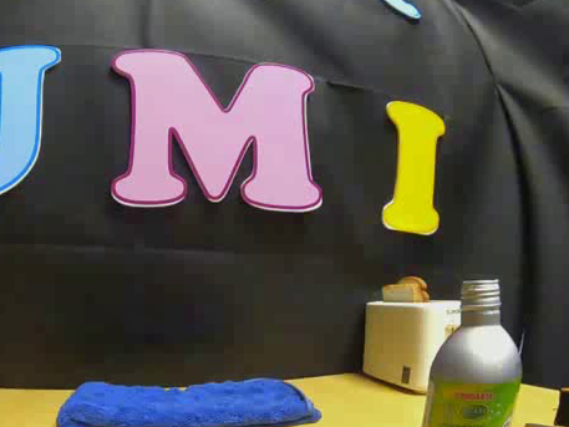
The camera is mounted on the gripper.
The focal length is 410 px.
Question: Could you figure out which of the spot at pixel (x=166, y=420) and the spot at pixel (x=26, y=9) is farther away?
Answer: the spot at pixel (x=26, y=9)

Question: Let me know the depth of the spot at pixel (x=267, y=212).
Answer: 70.1 centimetres

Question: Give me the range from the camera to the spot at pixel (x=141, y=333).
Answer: 58.8 centimetres

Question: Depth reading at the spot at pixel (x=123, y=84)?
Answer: 61.9 centimetres

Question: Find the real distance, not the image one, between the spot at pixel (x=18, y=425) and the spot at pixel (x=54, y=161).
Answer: 46.3 centimetres

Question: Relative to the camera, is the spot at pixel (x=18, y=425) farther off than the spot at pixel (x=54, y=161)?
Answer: no

